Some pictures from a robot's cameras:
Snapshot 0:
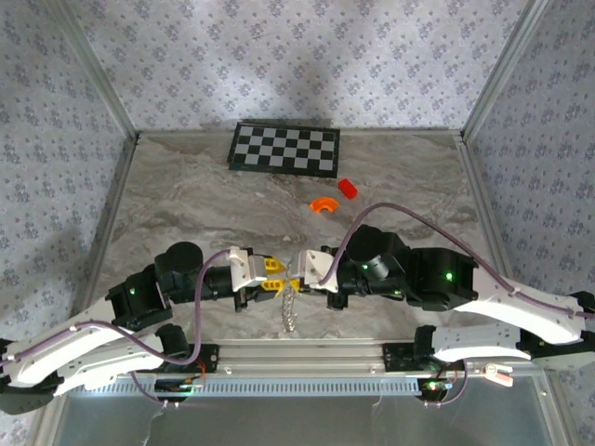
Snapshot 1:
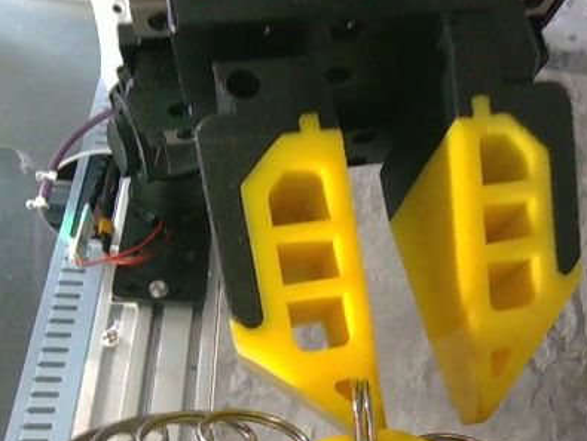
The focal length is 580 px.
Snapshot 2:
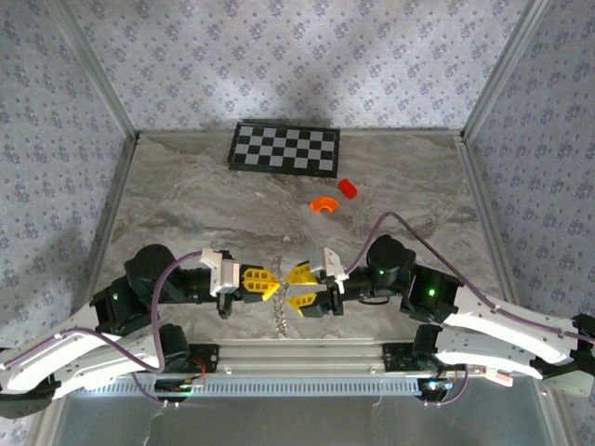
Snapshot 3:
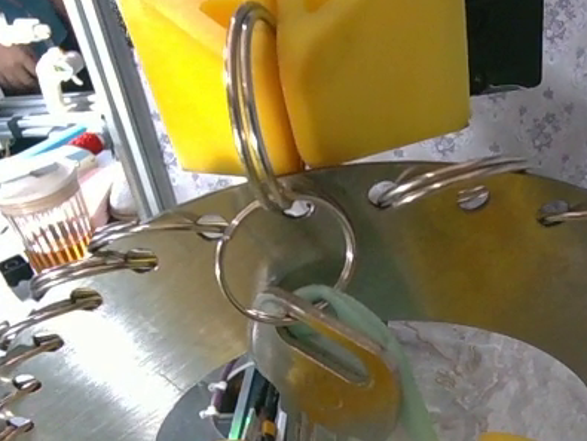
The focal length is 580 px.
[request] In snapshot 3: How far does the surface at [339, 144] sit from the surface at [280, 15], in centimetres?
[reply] 1.7
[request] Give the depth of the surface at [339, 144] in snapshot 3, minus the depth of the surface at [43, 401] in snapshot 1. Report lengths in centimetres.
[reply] -33.8
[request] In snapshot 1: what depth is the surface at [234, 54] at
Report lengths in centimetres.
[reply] 11.7
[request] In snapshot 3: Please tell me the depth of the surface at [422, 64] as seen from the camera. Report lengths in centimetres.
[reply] 7.7
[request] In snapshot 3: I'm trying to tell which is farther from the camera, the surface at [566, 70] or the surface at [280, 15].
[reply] surface at [566, 70]
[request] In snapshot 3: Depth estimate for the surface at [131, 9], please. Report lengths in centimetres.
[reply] 8.3
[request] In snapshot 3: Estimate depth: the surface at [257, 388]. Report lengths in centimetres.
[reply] 52.7
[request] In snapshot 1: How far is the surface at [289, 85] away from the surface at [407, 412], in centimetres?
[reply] 37.7
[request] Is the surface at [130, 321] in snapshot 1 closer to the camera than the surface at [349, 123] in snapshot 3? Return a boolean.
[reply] False
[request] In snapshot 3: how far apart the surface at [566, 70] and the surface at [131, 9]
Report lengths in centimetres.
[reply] 64.5
